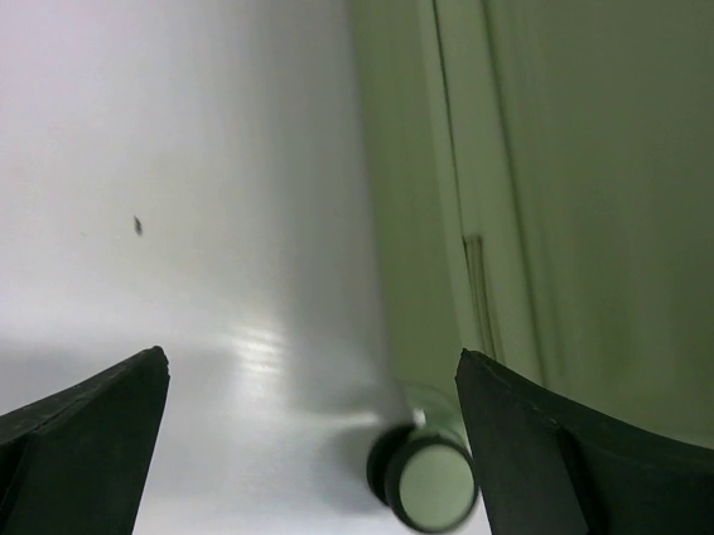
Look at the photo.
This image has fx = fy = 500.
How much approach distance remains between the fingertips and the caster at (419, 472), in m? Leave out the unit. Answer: 0.021
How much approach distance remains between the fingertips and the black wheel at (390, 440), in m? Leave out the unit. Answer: 0.049
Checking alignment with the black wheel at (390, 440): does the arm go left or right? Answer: right
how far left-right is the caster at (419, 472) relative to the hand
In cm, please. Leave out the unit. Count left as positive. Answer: -5.4
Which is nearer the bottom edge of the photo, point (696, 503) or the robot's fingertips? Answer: point (696, 503)
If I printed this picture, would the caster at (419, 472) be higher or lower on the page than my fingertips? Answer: lower
